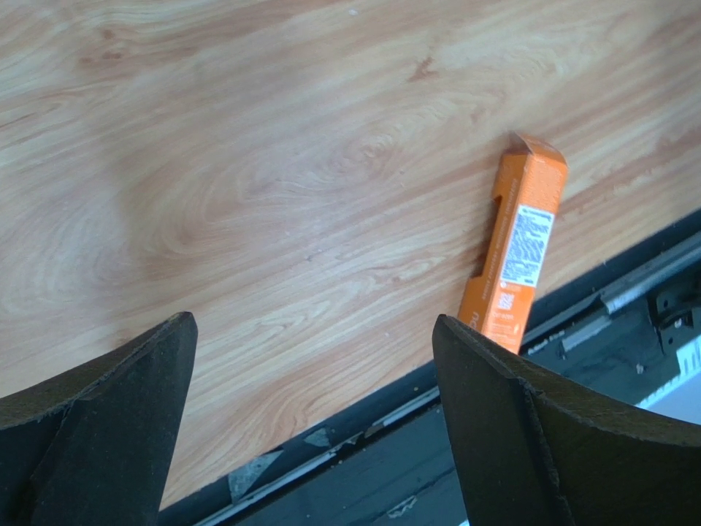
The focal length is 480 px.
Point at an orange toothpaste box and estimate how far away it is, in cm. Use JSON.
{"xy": [531, 170], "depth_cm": 32.3}
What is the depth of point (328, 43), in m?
0.29
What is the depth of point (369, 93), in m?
0.31
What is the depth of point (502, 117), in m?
0.34
